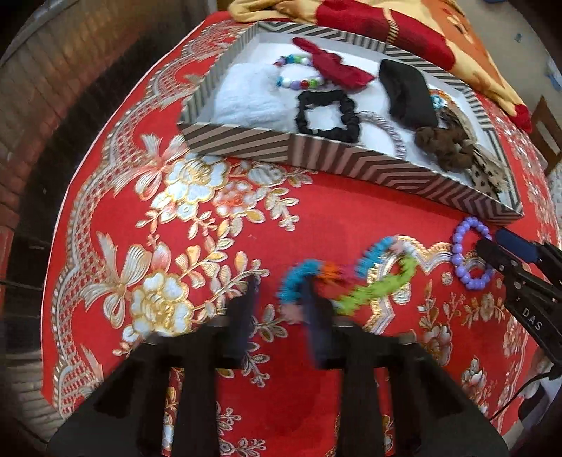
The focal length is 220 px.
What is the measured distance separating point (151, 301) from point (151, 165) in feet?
0.365

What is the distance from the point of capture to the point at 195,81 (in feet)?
0.638

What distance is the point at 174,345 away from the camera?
67 millimetres

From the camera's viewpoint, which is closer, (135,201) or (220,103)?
(220,103)

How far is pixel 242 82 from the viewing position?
0.431ft

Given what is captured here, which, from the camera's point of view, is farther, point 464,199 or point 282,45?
point 282,45

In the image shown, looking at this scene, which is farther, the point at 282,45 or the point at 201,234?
the point at 282,45

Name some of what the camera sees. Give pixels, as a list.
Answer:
- multicolour spiky bracelet (351, 281)
- wooden wall (70, 88)

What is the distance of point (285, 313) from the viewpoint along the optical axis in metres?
0.125

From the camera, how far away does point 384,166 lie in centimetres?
12.6

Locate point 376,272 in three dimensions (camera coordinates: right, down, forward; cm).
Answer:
(6.5, 2.7, 13.1)

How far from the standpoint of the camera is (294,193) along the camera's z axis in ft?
0.489

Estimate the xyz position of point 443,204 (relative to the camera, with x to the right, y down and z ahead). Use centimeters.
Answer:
(14.4, -2.2, 14.8)

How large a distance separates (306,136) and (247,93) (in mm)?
55

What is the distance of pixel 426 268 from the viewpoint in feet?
0.436

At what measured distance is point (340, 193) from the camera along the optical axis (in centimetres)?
14.9

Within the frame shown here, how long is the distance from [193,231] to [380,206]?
0.442 ft

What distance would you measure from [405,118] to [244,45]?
198 mm
